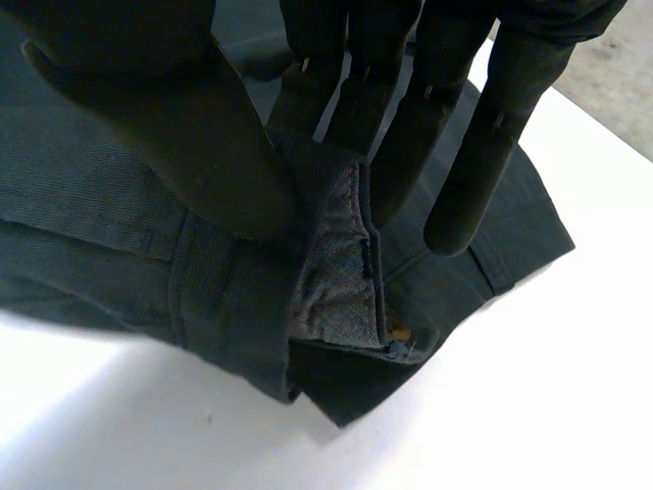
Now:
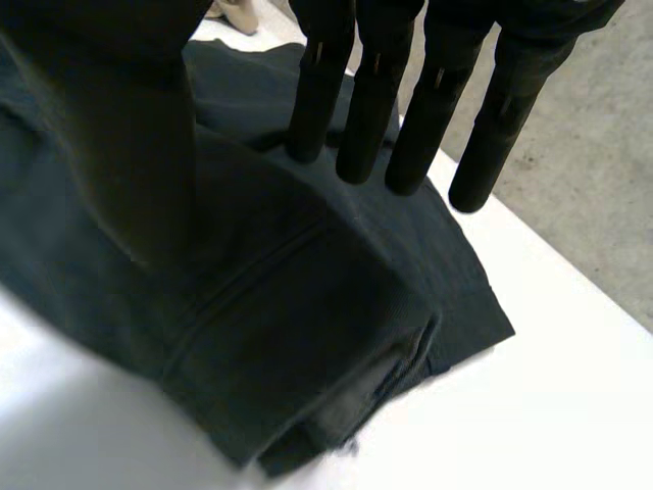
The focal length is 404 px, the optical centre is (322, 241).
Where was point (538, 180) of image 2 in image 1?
[619, 70]
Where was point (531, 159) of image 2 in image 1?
[612, 46]
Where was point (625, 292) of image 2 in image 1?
out of view
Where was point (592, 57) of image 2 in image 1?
out of view
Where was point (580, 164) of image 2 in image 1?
out of view
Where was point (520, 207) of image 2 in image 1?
[596, 106]
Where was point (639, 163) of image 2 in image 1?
out of view
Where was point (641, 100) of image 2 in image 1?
out of view
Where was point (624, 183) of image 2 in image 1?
out of view
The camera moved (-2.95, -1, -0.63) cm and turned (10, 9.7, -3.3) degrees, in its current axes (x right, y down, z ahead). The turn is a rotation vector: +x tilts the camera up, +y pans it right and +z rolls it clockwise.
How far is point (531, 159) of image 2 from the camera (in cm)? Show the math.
In image 1: (612, 46)
Lens distortion: small
Without the rotation = (612, 46) rotated by (-10, -9.7, 3.3) degrees = (513, 153)
Shift in x = 513 − 531 = -18 px
Pixels from centre = 513 − 322 = 191 px
Depth = (focal length × move right − pixels from centre × move ahead) ÷ shift = (404 × (-2.95) − 191 × (-0.63)) ÷ (-18) = (-1191.8 − (-120.33)) ÷ (-18) = -1071.47 ÷ (-18) = 59.5 cm
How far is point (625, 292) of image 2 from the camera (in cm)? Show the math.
In image 1: out of view, so can't triangulate
Estimated depth ≈ 58.2 cm
